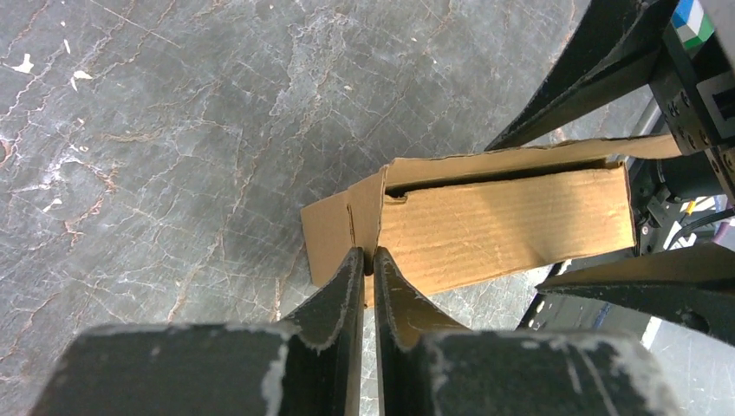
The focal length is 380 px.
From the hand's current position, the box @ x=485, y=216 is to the right.
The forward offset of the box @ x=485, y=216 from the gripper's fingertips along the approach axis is 1.3 in.
